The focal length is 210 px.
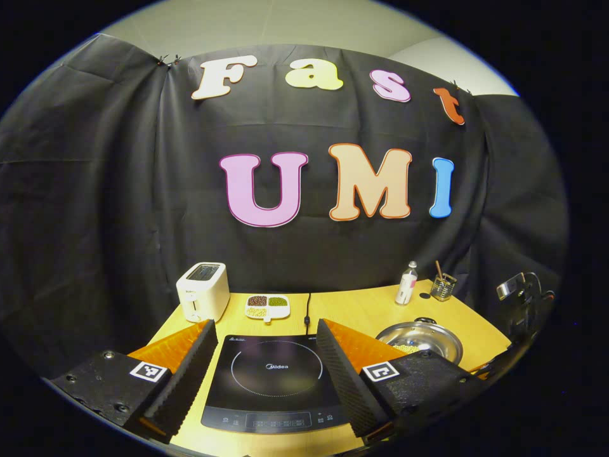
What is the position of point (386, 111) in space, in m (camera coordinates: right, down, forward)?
(0.345, -0.509, 0.622)

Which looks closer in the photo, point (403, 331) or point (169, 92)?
point (403, 331)

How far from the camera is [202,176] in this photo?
662mm

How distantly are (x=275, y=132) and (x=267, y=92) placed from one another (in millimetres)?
205

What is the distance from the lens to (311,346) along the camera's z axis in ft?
1.36

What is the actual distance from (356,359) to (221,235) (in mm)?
715

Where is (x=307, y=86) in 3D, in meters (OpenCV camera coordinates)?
(0.045, -0.613, 0.593)

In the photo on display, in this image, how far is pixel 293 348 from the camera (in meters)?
0.41

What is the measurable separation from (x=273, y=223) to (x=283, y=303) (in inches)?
12.86

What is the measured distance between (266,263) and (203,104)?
2.550 ft

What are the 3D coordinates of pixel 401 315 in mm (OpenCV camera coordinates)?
(362, 340, 600)

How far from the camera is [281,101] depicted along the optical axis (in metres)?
0.61

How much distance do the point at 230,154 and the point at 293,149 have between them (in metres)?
0.23

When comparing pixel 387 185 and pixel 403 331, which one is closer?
pixel 403 331

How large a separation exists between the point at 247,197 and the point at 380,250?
0.55 metres

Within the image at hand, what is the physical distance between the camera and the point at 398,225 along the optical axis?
73.2 cm

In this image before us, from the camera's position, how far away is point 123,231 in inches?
20.42

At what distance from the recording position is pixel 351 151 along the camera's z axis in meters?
0.63

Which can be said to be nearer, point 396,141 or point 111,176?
point 111,176

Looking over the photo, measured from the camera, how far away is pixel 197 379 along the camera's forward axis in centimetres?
7.1

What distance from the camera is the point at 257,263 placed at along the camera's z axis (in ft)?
2.42
